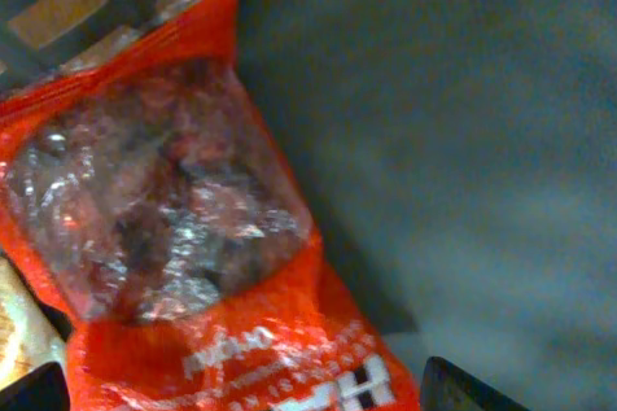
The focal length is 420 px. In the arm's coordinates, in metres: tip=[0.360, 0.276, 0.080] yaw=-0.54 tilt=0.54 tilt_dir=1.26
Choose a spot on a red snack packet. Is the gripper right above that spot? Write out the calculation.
Red snack packet: at (259, 380)
Spot straight below the gripper: (256, 358)
Offset right in the picture ~ 0.001 m
Offset up in the picture ~ -0.007 m
Picture right, in the arm's axes = (cos(yaw), sin(yaw)) = (cos(-0.54), sin(-0.54)) = (0.858, -0.514)
Picture up, in the arm's axes = (-sin(yaw), cos(yaw)) = (0.514, 0.858)
Move = offset right * picture right + offset up * picture up = 0.001 * (0.858, -0.514) + (-0.007) * (0.514, 0.858) = (-0.003, -0.007) m
Target = tip + move = (0.360, 0.276) + (-0.003, -0.007) = (0.357, 0.269) m
Distance to move = sqrt((-0.003)**2 + (-0.007)**2) = 0.008 m
Lined up (within 0.02 m)? 0.008 < 0.02, so yes
